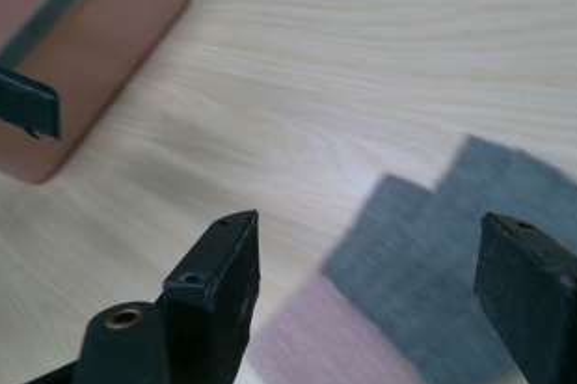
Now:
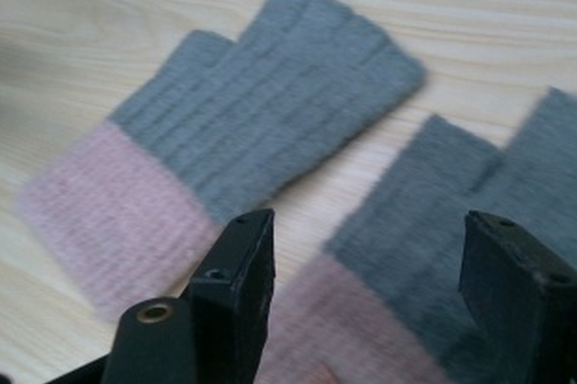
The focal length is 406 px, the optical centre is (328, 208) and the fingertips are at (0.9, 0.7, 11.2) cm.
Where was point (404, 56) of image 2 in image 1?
out of view
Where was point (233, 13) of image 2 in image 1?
[423, 154]
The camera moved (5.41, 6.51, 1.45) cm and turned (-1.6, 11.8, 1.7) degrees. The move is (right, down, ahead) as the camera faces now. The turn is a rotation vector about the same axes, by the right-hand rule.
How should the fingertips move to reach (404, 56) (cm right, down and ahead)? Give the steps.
In image 1: out of view, so can't triangulate
Depth ≈ 16.3 cm
Right of the camera = (x - centre x) × depth / focal length = (404 - 328) × 16.3 / 406 = 3.1 cm
Down from the camera = (y - centre y) × depth / focal length = (56 - 208) × 16.3 / 406 = -6.1 cm
Offset = (right, down, depth) - fingertips = (3.1, -6.1, 16.3) - (0.9, 0.7, 11.2) = (2.2, -6.8, 5.1) cm
Would the fingertips close on that exact spot? no
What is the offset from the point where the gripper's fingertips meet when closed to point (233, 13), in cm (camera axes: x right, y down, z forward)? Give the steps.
In image 1: (423, 154)
Lens distortion: small
With the camera's turn undone = (423, 154) rotated by (1.6, -11.8, -1.7) degrees = (336, 142)
Shift in y = 142 - 13 = 129 px
Pixels from centre = 142 - 208 = -66 px
Depth = (focal length × move down - pixels from centre × move ahead) / shift = (406 × 6.51 - (-66) × 1.45) / 129 = (2643.06 - (-95.7)) / 129 = 2738.76 / 129 = 21.2 cm
Right of the camera = (x - centre x) × depth / focal length = (233 - 328) × 21.2 / 406 = -5.0 cm
Down from the camera = (y - centre y) × depth / focal length = (13 - 208) × 21.2 / 406 = -10.2 cm
Offset = (right, down, depth) - fingertips = (-5.0, -10.2, 21.2) - (0.9, 0.7, 11.2) = (-5.9, -10.9, 10.0) cm
Would the fingertips close on that exact spot? no
